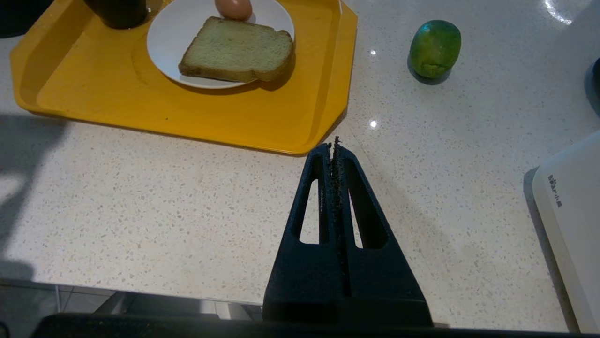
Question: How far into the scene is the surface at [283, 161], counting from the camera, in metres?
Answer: 0.351 m.

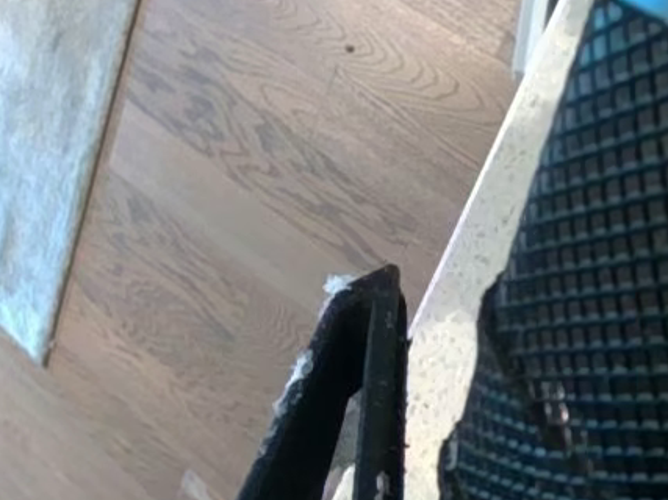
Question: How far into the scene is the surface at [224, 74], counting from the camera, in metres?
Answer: 1.712 m.

